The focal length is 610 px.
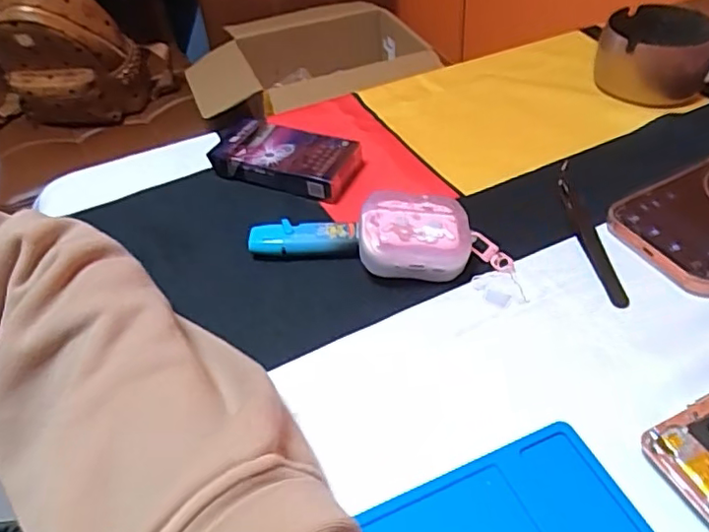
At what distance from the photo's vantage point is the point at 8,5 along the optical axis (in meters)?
0.950

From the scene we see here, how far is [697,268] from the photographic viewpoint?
34.1 cm

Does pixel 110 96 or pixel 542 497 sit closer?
pixel 542 497

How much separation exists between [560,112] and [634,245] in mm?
159

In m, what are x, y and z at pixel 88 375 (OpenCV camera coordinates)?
(-0.114, 0.047, 0.263)

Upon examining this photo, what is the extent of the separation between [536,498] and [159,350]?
18.0 cm

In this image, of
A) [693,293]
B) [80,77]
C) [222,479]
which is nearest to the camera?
[222,479]

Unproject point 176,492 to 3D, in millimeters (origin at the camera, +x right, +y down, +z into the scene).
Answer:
(-63, 80, 220)

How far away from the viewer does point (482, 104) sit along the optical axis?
0.497 m

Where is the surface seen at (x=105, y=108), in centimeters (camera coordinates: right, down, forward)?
(-45.0, -28.5, 110.0)

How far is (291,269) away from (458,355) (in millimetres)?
117

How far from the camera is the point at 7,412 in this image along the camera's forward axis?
0.929ft

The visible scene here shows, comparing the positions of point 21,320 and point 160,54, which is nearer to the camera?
point 21,320

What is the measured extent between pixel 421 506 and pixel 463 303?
0.397 feet

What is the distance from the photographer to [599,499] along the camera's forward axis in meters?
0.264

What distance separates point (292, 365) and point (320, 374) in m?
0.016

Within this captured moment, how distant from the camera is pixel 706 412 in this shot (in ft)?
0.917

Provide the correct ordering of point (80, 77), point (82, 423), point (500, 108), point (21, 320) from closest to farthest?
point (82, 423), point (21, 320), point (500, 108), point (80, 77)

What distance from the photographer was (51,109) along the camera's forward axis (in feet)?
3.589

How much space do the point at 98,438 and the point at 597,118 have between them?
415 millimetres

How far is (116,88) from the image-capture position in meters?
1.108

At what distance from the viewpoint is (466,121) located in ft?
1.588
